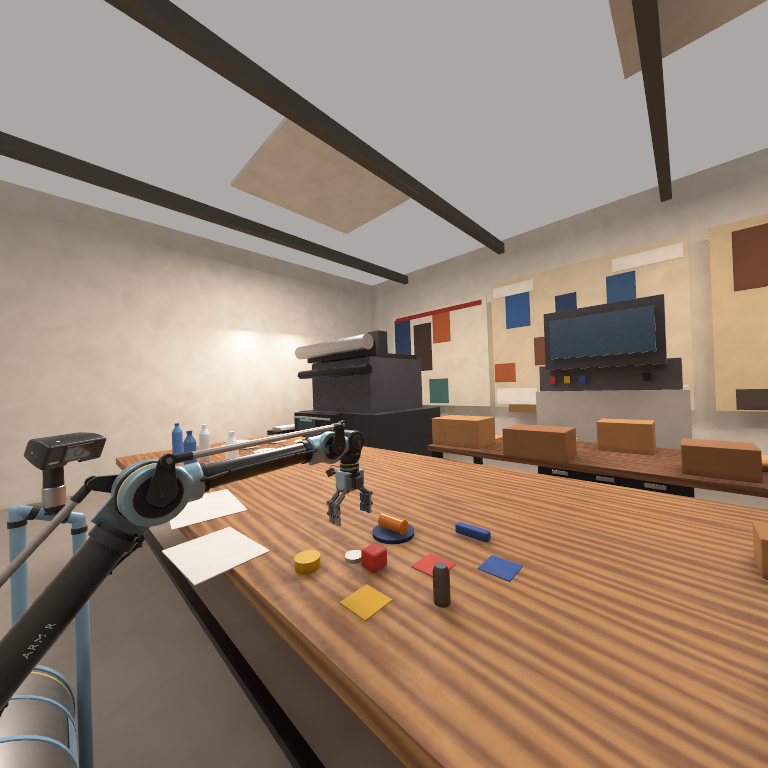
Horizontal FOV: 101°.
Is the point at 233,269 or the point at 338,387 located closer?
the point at 338,387

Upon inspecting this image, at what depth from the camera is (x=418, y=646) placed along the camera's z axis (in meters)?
0.685

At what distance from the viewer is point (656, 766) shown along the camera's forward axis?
0.460m

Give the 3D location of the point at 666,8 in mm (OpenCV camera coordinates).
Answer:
(2113, -2809, 2368)

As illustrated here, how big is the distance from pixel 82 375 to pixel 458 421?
17.384ft

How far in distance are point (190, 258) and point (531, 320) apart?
6184 millimetres

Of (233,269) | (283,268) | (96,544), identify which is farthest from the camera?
(283,268)

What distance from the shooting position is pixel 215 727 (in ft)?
4.293

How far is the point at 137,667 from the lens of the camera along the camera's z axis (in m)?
1.610

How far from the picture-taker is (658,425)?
3.076 metres

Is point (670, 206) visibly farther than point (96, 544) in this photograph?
Yes

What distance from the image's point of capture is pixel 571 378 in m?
3.583

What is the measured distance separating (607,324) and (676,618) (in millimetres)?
3172

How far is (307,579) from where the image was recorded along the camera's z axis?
94.0cm

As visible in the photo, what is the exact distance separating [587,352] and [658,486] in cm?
143.4

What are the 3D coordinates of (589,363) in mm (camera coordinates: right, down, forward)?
(2190, -218, 3375)

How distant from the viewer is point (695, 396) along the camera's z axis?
4.465 meters

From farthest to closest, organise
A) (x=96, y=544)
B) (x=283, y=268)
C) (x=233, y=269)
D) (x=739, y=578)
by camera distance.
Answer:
(x=283, y=268)
(x=233, y=269)
(x=739, y=578)
(x=96, y=544)

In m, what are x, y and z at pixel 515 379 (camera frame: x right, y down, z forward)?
(2.463, -0.084, 5.930)

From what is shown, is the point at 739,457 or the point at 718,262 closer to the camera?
the point at 739,457

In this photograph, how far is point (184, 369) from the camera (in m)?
5.484

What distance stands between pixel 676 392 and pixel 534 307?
10.055 ft

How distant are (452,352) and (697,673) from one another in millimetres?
6441
